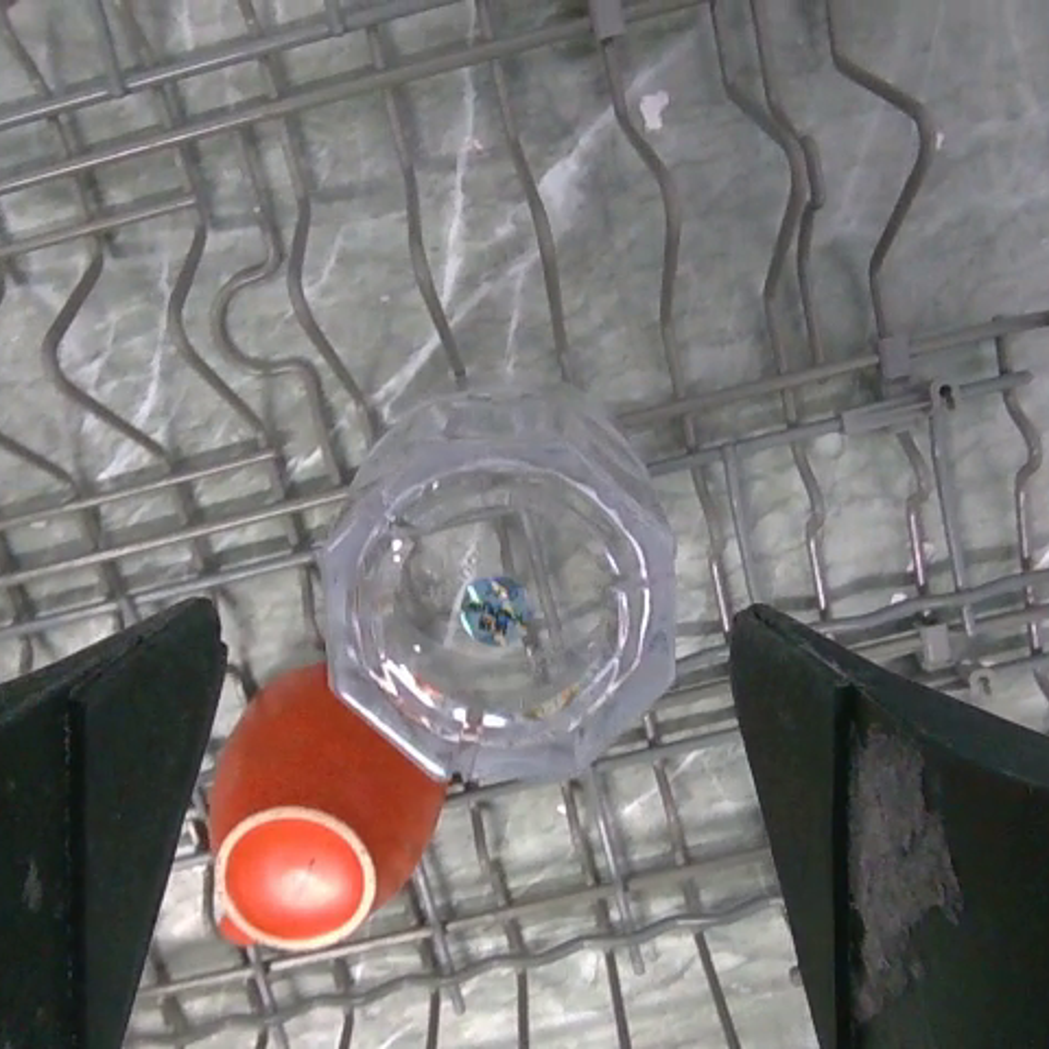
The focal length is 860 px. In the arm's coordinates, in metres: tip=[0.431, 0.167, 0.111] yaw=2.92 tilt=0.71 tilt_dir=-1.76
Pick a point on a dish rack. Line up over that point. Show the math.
Dish rack: at (77, 213)
Where the gripper would land: (492, 603)
Offset right in the picture ~ -0.117 m
Offset up in the picture ~ 0.083 m
Picture right, in the arm's axes = (cos(yaw), sin(yaw)) = (cos(2.92), sin(2.92)) = (-0.976, 0.220)
Picture up, in the arm's axes = (-sin(yaw), cos(yaw)) = (-0.220, -0.976)
Move = offset right * picture right + offset up * picture up = -0.117 * (-0.976, 0.220) + 0.083 * (-0.220, -0.976) = (0.096, -0.107) m
Target = tip + move = (0.431, 0.167) + (0.096, -0.107) = (0.527, 0.060) m
Distance to move = sqrt(0.096**2 + (-0.107)**2) = 0.144 m
Lined up before moving (within 0.02 m)? 0.144 >= 0.02, so no
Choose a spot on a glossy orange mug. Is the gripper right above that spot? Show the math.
Glossy orange mug: at (324, 818)
Where the gripper would land: (492, 603)
Offset right in the picture ~ -0.040 m
Offset up in the picture ~ -0.061 m
Picture right, in the arm's axes = (cos(yaw), sin(yaw)) = (cos(2.92), sin(2.92)) = (-0.976, 0.220)
Picture up, in the arm's axes = (-sin(yaw), cos(yaw)) = (-0.220, -0.976)
Move = offset right * picture right + offset up * picture up = -0.040 * (-0.976, 0.220) + (-0.061) * (-0.220, -0.976) = (0.052, 0.051) m
Target = tip + move = (0.431, 0.167) + (0.052, 0.051) = (0.483, 0.218) m
Distance to move = sqrt(0.052**2 + 0.051**2) = 0.073 m
Lined up (within 0.02 m)? 0.073 >= 0.02, so no
